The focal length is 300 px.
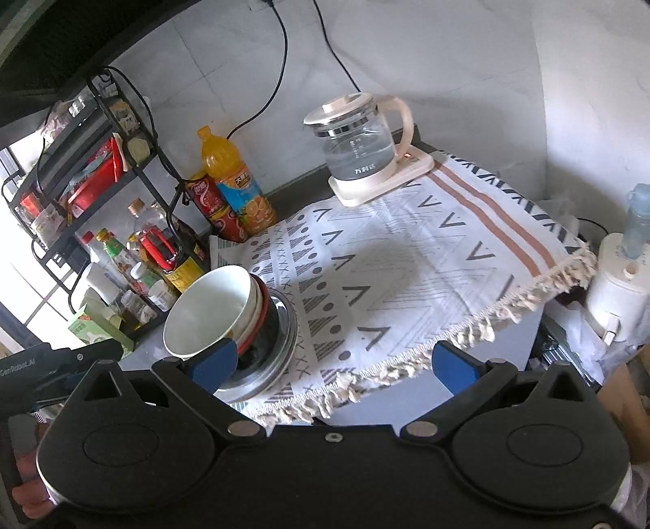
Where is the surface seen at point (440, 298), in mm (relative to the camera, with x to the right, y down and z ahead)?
(148, 41, 402)

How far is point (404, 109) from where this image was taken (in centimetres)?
55.9

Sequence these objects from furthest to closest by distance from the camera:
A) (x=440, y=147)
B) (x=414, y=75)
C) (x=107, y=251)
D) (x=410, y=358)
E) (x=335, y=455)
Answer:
(x=440, y=147) → (x=414, y=75) → (x=107, y=251) → (x=410, y=358) → (x=335, y=455)

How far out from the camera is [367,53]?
59.3 centimetres

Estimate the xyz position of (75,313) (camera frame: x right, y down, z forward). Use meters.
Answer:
(-0.645, 0.110, 0.544)

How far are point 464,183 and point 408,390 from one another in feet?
1.344

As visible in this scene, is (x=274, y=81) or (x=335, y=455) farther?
(x=274, y=81)

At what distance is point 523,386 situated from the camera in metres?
0.072

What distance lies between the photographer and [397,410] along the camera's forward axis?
0.540m

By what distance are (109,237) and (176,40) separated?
0.474 metres

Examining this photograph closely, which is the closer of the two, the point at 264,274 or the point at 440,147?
the point at 264,274

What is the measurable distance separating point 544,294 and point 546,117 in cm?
88.0

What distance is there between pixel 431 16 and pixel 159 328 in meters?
1.044

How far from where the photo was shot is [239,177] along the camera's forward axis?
62.2 centimetres

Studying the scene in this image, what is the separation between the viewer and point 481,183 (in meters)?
0.529

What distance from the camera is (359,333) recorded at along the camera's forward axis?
0.417m

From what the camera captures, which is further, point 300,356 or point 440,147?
point 440,147

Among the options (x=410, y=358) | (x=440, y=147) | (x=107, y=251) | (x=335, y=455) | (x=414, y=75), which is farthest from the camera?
(x=440, y=147)

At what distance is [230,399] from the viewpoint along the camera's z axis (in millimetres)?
369

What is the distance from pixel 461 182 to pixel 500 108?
0.479m

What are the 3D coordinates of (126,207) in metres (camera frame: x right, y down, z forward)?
(-0.540, -0.160, 0.641)

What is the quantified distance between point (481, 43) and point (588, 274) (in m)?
0.713

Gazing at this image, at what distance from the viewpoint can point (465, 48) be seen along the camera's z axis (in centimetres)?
62.2
